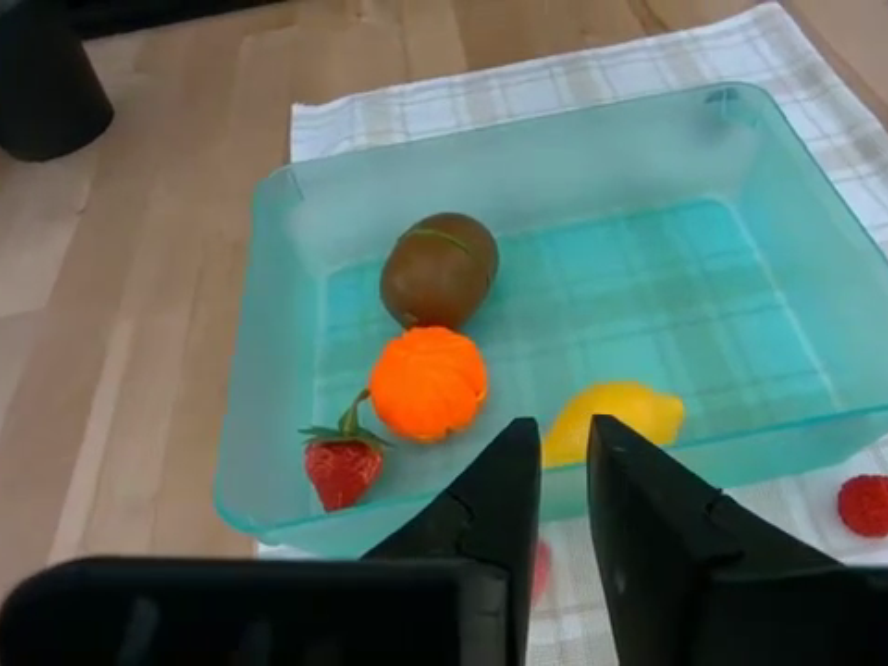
Prompt: Someone faces the lens and wants the orange ball. Starting from the lemon, which way should they reach, their left or right?
Response: right

Prompt: True or false: from the camera, it is false that the lemon is left of the small strawberry at (343, 454)?
Response: true

